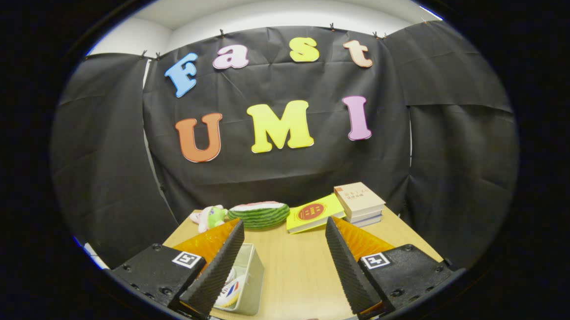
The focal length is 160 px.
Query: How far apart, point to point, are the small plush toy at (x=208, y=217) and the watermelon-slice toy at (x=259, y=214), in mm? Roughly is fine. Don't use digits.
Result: two hundred thirty-three millimetres
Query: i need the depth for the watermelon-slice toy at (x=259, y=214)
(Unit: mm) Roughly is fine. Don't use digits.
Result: six hundred fifty millimetres
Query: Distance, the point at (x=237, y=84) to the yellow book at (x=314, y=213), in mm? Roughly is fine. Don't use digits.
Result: eight hundred seventy-three millimetres
